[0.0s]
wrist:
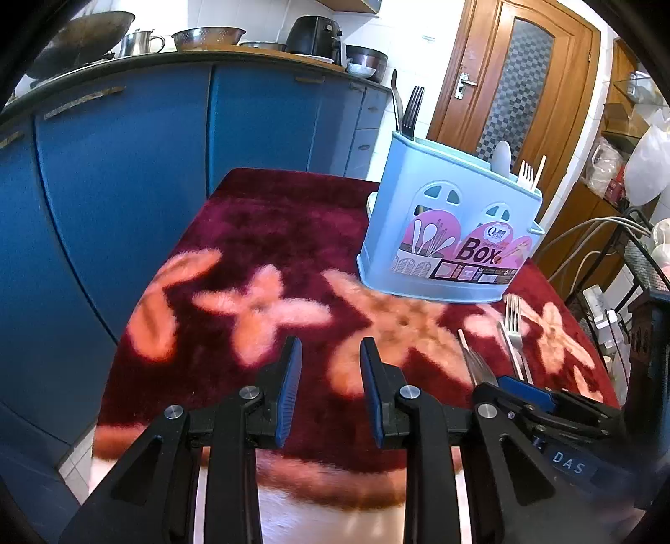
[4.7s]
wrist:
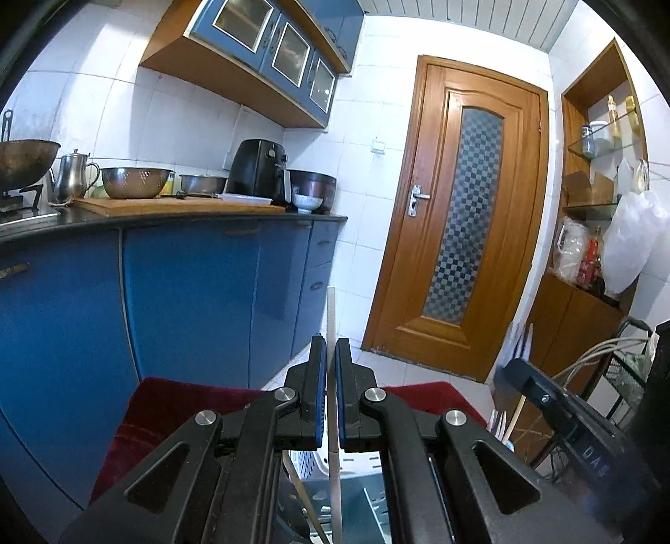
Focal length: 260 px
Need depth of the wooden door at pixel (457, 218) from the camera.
129.7 cm
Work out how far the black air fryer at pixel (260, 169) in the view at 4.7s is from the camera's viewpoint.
97.5 cm
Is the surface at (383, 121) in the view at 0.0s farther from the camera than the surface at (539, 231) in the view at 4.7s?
Yes
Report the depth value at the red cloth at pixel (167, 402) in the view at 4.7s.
28.3 cm
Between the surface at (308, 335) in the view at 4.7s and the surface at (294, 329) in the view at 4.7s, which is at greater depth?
The surface at (308, 335) in the view at 4.7s
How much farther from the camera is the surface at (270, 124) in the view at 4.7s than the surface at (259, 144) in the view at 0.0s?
71.0 cm
